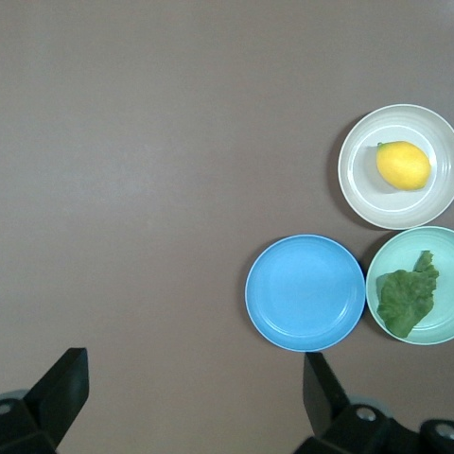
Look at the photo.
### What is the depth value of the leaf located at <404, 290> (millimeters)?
604 mm

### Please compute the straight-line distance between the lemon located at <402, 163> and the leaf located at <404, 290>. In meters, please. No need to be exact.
0.21 m

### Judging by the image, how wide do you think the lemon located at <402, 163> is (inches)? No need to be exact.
3 in

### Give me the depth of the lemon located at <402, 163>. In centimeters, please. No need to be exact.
55 cm

